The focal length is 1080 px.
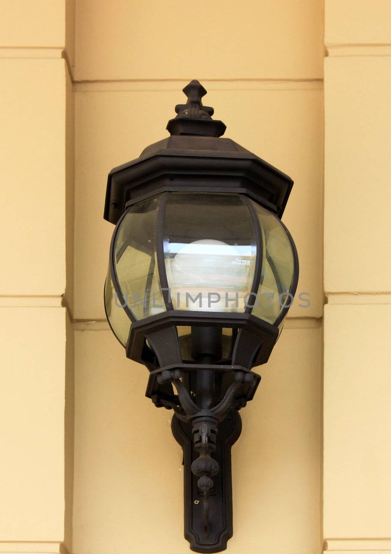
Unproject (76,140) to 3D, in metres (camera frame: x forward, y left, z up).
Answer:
(3.18, 0.35, 0.40)

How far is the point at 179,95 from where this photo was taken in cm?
320

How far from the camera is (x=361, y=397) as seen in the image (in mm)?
2838

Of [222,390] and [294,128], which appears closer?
[222,390]

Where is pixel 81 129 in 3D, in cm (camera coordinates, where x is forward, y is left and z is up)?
(319, 33, 43)

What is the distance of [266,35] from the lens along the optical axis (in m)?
3.26

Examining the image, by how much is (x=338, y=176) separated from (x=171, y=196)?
27.8 inches

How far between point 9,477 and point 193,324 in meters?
0.73

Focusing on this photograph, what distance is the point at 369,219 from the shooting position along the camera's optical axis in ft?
9.84

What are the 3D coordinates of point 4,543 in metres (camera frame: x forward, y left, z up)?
(2.71, 0.48, -0.67)

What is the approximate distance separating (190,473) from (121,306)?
54 centimetres

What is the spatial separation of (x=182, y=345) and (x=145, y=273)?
19 cm

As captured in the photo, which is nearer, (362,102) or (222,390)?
(222,390)

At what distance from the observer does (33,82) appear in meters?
3.08

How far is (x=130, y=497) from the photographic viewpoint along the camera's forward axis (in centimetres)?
286

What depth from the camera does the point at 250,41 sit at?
3254 mm

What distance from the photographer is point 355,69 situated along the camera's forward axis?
310 cm

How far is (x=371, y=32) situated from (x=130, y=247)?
1.09 meters

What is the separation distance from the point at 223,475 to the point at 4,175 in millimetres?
1021

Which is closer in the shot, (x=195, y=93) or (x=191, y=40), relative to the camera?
(x=195, y=93)

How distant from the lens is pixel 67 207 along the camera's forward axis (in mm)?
3025
